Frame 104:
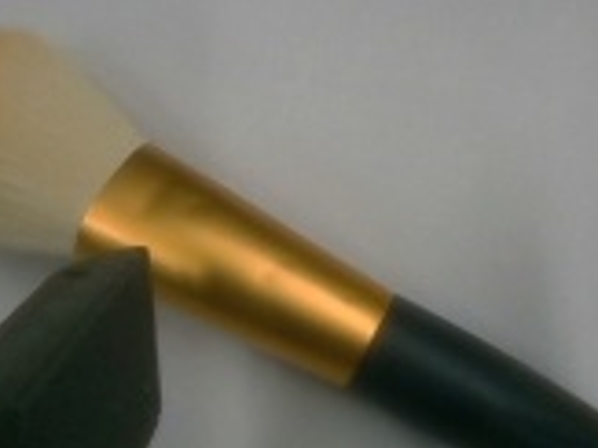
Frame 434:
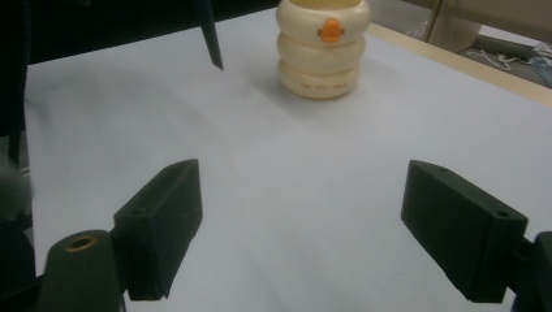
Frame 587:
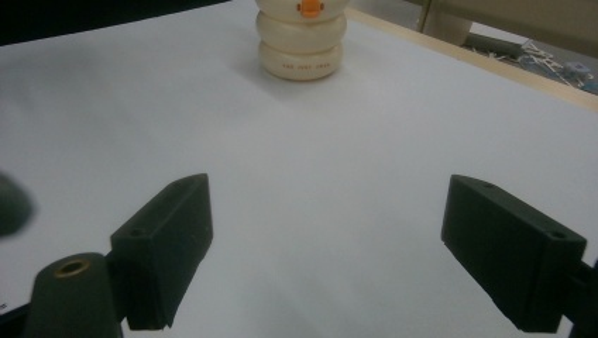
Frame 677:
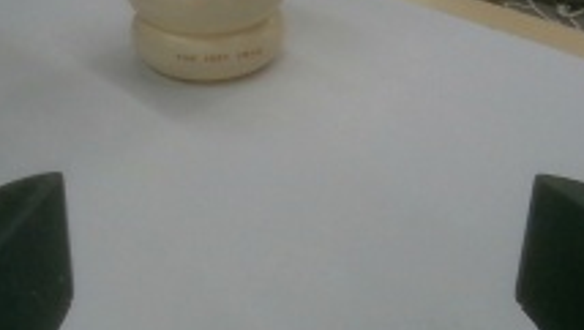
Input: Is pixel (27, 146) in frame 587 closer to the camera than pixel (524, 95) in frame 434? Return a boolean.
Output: true
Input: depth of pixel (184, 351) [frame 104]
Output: 133 mm
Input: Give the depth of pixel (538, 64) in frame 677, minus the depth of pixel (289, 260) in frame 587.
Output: 219 mm
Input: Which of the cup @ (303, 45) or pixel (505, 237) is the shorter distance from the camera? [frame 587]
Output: pixel (505, 237)
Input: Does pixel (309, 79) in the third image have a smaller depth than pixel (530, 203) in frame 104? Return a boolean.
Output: false
